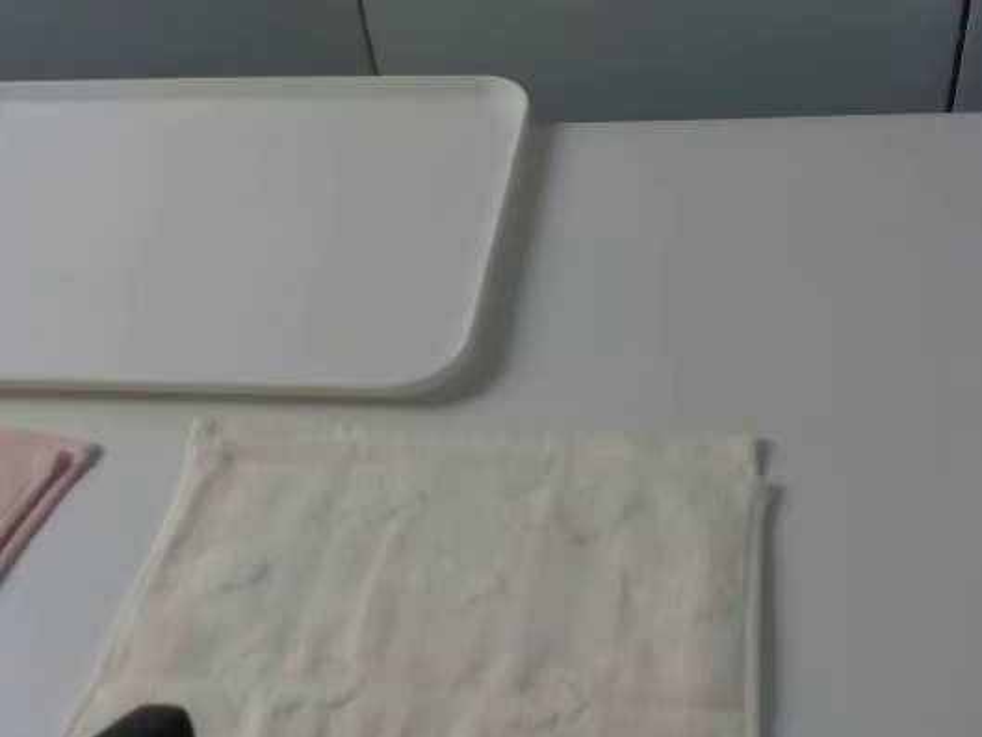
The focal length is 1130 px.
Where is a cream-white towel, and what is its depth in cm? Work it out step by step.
Location: (466, 633)
Endpoints: (107, 653), (758, 671)
Size in pixels = √((758 - 107)² + (671 - 653)²) = 651 px
Real size ≈ 24.3 cm
Distance = focal length × real size / size in pixels = 1130 × 24.3 / 651 = 42.2 cm
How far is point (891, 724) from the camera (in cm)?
39.2
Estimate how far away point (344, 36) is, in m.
0.69
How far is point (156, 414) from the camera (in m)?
0.51
